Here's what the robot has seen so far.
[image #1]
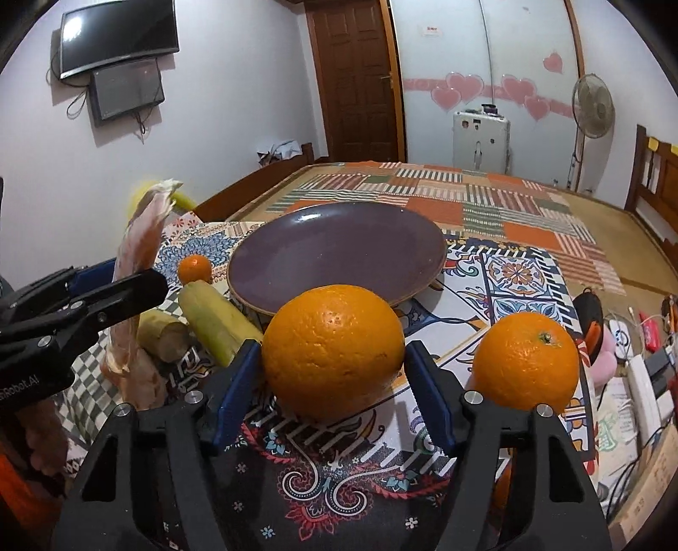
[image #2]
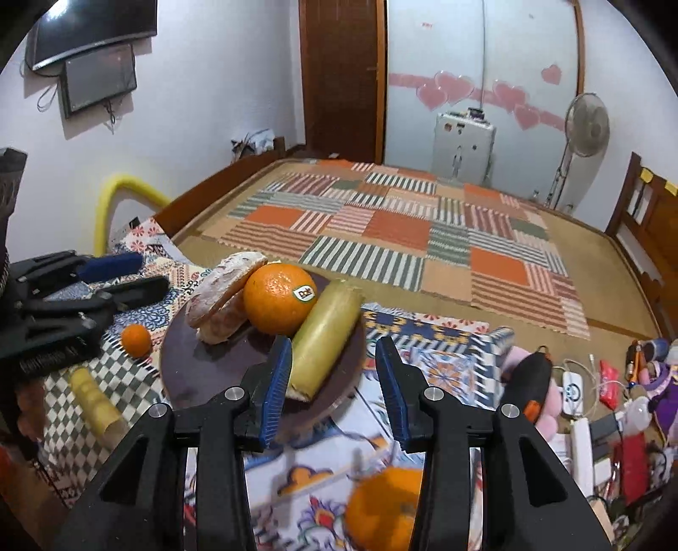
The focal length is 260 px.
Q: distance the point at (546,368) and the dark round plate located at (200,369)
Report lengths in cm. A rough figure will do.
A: 46 cm
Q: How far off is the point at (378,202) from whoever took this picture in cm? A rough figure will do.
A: 86 cm
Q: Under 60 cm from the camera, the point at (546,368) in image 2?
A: yep
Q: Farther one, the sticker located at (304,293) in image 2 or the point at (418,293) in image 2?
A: the point at (418,293) in image 2
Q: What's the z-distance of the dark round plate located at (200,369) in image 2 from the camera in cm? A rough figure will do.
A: 21 cm
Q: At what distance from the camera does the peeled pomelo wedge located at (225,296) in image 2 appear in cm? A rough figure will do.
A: 21 cm
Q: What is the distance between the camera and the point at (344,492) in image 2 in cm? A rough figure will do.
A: 14 cm
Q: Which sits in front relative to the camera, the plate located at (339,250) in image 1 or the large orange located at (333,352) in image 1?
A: the large orange
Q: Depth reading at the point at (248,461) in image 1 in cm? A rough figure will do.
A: 11 cm
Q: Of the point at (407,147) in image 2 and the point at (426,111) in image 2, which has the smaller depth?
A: the point at (426,111) in image 2
